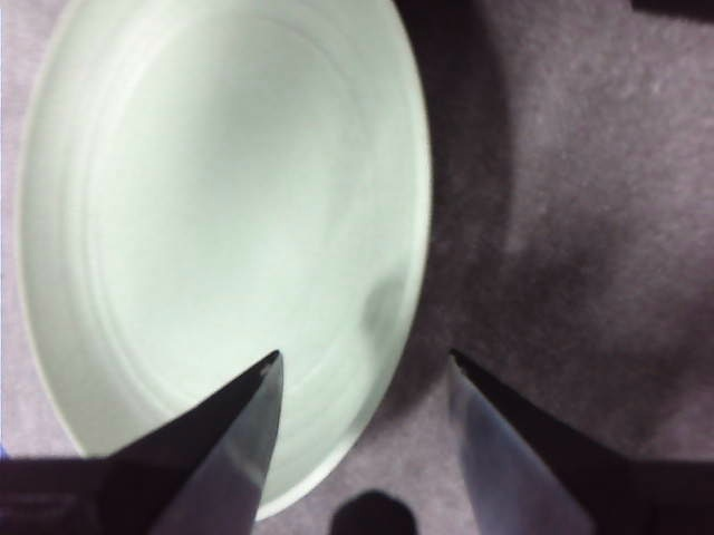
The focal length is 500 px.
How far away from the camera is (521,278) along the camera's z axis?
0.436 ft

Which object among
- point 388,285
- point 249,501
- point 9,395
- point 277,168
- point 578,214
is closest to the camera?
point 249,501

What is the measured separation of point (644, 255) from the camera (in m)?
0.117

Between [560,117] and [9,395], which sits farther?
[9,395]

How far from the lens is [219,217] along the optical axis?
0.195 metres

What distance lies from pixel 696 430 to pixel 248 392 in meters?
0.098

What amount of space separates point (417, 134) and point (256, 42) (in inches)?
3.87

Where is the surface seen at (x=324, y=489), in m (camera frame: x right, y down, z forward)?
(-0.014, 0.075, 0.170)

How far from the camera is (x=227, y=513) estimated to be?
0.299 ft

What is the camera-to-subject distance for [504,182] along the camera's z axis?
0.136m

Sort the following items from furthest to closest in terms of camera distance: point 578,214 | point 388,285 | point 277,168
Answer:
point 277,168 → point 388,285 → point 578,214

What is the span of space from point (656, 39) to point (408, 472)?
0.430 ft

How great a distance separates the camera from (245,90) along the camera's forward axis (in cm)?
18.6

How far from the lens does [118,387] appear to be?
0.212m

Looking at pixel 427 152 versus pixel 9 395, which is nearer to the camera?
pixel 427 152

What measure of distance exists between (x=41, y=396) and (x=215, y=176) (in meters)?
0.186

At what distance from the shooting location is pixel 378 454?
15.7cm

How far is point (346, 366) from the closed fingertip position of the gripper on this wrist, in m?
0.022

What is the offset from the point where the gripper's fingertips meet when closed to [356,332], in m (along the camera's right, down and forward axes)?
(-0.003, -0.005, 0.021)

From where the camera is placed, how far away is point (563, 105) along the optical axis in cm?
12.7

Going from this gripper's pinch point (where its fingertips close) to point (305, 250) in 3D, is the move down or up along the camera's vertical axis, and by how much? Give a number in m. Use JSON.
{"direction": "up", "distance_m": 0.031}

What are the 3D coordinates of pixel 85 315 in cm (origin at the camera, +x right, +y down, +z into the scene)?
(-12.5, 2.2, 22.5)

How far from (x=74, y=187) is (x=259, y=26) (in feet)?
0.386

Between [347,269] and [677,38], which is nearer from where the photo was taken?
[677,38]

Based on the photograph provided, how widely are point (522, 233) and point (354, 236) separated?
0.167 feet

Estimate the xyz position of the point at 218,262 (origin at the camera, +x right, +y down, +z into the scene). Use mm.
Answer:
(-57, -1, 194)

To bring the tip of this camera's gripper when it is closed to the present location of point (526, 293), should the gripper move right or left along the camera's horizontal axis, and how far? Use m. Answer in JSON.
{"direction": "right", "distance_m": 0.042}
